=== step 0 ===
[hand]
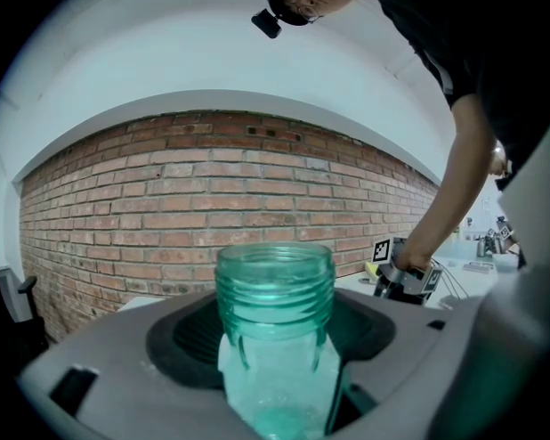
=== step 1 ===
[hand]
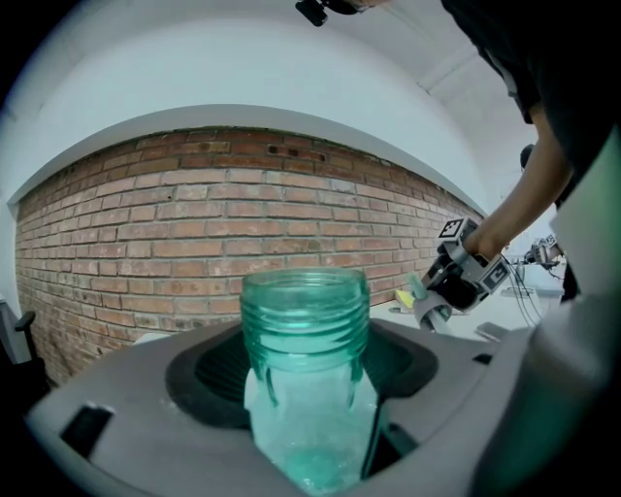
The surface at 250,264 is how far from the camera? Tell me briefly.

Its depth is about 43.2 cm.

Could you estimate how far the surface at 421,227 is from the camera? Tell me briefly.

It's roughly 72.6 cm from the lens.

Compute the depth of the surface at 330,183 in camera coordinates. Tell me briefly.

It's about 53.7 cm away.

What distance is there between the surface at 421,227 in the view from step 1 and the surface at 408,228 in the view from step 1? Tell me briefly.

That's roughly 14.0 cm.

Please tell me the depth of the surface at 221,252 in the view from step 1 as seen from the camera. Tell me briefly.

That's 40.4 cm.

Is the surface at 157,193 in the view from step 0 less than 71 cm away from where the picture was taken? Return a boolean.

true

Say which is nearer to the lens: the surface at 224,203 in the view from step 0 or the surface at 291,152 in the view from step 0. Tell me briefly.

The surface at 224,203 in the view from step 0, it seems.

